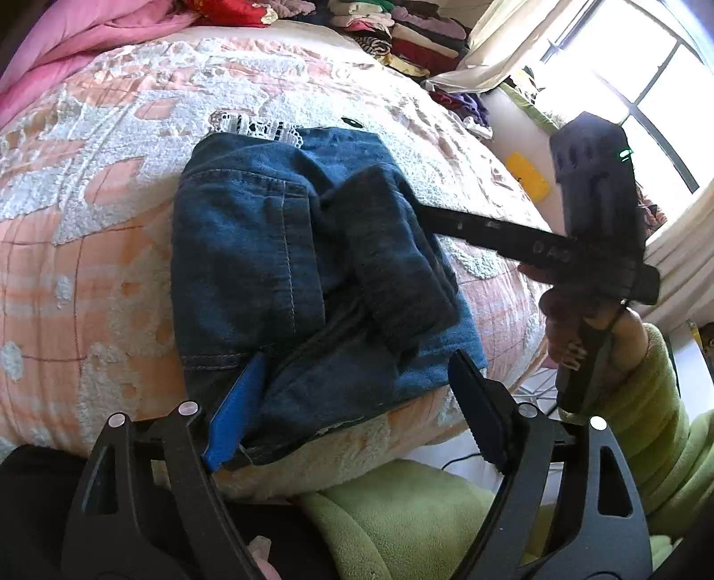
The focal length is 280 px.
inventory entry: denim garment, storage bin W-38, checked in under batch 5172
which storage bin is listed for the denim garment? the entry lists storage bin W-38.
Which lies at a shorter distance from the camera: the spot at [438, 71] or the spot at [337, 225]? spot at [337, 225]
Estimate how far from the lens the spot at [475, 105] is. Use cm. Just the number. 127.3
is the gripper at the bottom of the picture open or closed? it's open, with its two black jaws spread apart.
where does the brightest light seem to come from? it comes from the window at the upper right, which looks washed out.
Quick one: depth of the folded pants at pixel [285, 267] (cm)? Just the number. 12.1
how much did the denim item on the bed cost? can't tell from the photo
